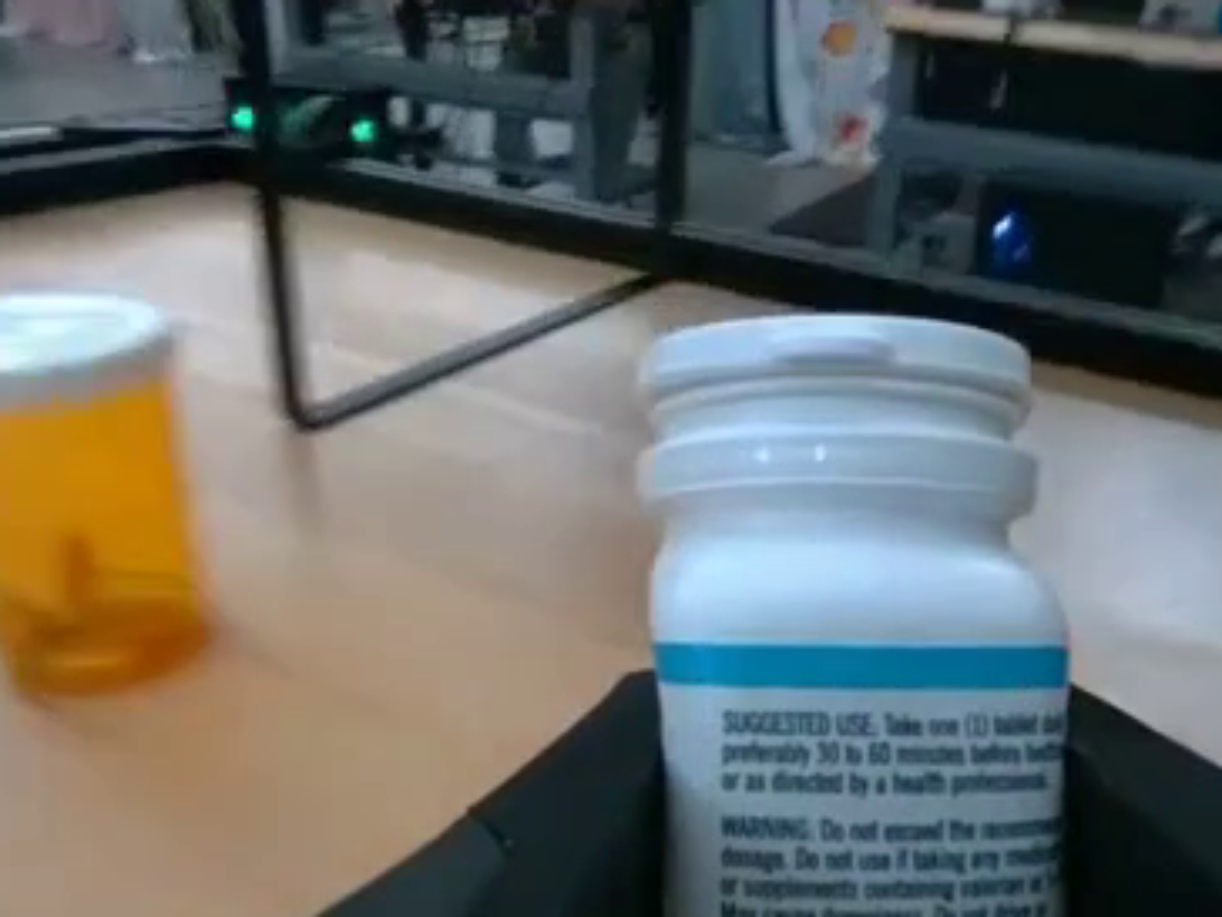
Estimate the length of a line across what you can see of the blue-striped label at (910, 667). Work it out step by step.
Physical span ≈ 3.3 cm
Edges: (656, 665), (1065, 669)
Span in pixels = √((1065 - 656)² + (669 - 665)²) = 409 px
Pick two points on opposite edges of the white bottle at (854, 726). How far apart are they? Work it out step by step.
Physical span ≈ 3.1 cm
Edges: (662, 732), (1062, 721)
Span in pixels = √((1062 - 662)² + (732 - 721)²) = 400 px
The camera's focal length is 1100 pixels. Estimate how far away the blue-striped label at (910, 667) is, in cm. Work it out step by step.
Distance = focal length × physical span / span in pixels = 1100 × 3.3 / 409 = 8.9 cm
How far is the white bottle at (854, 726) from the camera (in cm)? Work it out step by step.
Distance = focal length × physical span / span in pixels = 1100 × 3.1 / 400 = 8.5 cm
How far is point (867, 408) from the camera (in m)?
0.088
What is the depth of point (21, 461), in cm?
18.1
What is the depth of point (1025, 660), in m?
0.084
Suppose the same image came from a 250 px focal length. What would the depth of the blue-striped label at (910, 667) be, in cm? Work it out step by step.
Distance = focal length × physical span / span in pixels = 250 × 3.3 / 409 = 2.0 cm
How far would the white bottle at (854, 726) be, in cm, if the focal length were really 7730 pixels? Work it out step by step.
Distance = focal length × physical span / span in pixels = 7730 × 3.1 / 400 = 59.9 cm
